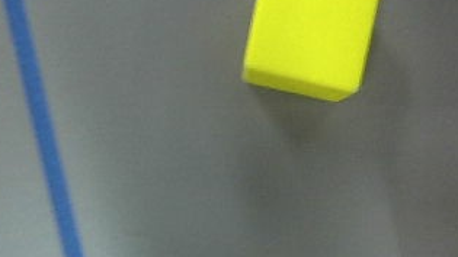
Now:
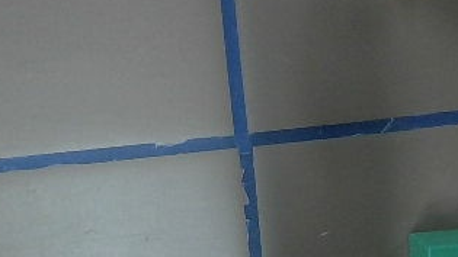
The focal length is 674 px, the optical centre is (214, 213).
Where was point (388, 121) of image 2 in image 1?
out of view
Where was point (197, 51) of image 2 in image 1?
[22, 236]
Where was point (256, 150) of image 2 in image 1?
out of view
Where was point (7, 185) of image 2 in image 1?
out of view
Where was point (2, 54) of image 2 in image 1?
out of view
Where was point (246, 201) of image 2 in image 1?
out of view
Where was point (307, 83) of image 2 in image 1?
out of view
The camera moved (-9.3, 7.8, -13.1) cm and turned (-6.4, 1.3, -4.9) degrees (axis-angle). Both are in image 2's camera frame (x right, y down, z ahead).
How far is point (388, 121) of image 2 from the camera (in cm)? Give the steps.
In image 1: out of view, so can't triangulate
Estimated depth ≈ 48.1 cm
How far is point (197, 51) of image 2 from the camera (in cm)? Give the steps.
In image 1: (22, 236)
Lens distortion: small
Without the rotation = (22, 236) rotated by (6.4, -1.3, 4.9) degrees = (7, 143)
Disparity in x = 7 - 197 = -190 px
Pixels from centre = 7 - 214 = -207 px
Depth = (focal length · move right - pixels from centre · move ahead) / disparity = (674 · (-9.3) - (-207) · (-13.1)) / (-190) = (-6268.2 - 2711.7) / (-190) = -8979.9 / (-190) = 47.3 cm
